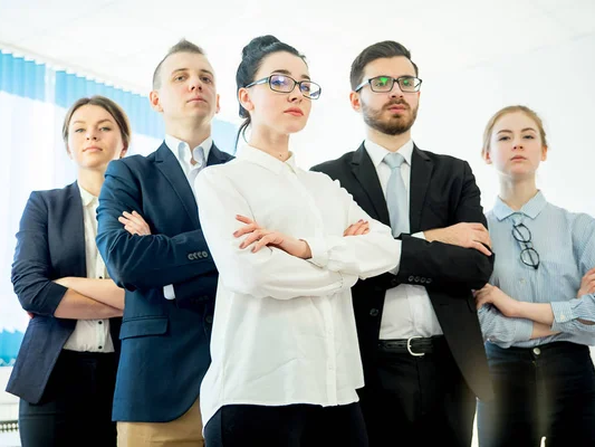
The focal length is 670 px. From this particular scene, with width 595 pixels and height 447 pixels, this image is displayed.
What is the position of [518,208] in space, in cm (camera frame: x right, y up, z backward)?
(92, 6, -278)

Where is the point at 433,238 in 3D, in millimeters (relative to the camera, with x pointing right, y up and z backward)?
(416, -46, -2054)

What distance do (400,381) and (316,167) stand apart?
820 mm

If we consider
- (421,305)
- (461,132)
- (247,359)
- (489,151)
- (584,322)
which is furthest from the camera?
(461,132)

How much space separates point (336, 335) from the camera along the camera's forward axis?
1645 mm

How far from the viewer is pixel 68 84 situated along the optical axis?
20.2 ft

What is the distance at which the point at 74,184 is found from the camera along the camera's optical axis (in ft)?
8.62

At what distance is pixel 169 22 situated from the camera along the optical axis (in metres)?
5.50

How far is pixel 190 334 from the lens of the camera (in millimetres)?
1858

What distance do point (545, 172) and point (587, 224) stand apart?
3.28 m

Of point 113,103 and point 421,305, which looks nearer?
point 421,305

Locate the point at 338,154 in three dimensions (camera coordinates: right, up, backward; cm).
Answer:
(46, 77, -750)

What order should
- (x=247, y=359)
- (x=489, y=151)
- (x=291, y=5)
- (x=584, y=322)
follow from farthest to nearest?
(x=291, y=5)
(x=489, y=151)
(x=584, y=322)
(x=247, y=359)

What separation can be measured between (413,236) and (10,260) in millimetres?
4318

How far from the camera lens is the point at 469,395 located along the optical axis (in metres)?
1.98

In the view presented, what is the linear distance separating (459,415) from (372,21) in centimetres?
430

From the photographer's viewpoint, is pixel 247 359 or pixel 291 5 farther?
pixel 291 5

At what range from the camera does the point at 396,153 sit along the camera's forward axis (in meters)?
2.30

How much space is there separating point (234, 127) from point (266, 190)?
6.16 metres

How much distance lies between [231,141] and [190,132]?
5535 millimetres

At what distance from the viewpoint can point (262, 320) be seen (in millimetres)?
1596

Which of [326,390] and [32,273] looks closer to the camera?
[326,390]

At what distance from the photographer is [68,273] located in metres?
2.42
